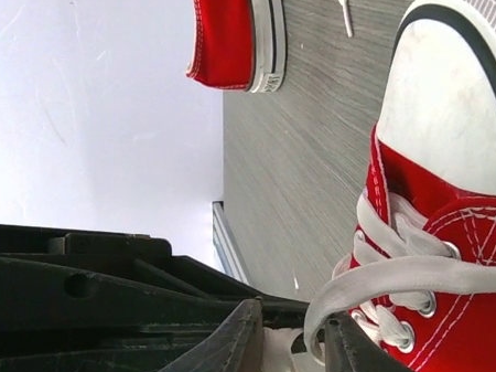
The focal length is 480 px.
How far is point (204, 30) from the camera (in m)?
0.343
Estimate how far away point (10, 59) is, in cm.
57.4
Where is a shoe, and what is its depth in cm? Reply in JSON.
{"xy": [238, 60], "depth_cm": 35.2}
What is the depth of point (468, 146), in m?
0.119
